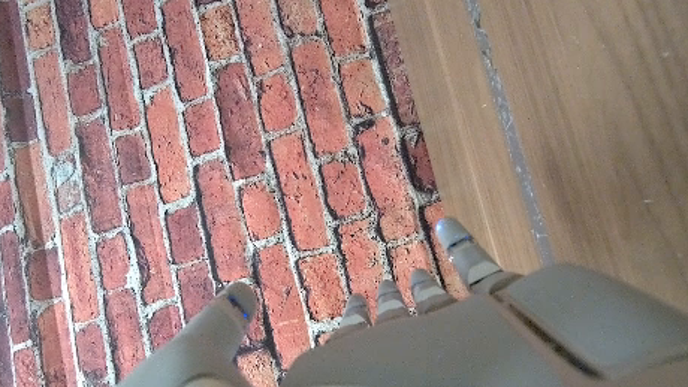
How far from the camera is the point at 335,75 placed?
0.56 metres

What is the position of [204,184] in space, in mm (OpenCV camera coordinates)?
(-236, -13, 550)

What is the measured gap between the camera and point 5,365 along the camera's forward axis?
1.748 ft

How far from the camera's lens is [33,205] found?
577 millimetres

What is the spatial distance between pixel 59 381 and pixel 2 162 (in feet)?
1.28

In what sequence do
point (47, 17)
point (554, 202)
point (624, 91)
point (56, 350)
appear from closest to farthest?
point (624, 91) < point (554, 202) < point (56, 350) < point (47, 17)

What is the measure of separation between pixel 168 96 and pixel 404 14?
0.41 metres

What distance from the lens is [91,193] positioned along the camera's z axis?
22.39 inches

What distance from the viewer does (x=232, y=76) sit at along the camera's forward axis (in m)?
0.58

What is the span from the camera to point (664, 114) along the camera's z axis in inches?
5.37

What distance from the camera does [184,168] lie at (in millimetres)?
558

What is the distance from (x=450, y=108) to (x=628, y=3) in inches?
9.15

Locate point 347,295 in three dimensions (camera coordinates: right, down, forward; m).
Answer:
(0.004, 0.146, 0.503)

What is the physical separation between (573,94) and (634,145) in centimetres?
4.2

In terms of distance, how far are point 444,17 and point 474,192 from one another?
0.16 m

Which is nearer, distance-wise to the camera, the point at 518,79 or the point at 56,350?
the point at 518,79

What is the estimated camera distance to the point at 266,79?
0.57 metres

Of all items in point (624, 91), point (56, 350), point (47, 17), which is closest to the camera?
point (624, 91)

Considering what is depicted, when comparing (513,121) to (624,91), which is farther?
(513,121)

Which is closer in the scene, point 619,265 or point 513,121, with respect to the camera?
point 619,265

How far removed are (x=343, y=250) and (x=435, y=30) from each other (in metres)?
0.29

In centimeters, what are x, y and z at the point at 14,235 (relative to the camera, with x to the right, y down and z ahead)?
(-59.7, 6.9, 56.0)

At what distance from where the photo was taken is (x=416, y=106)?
1.772 ft
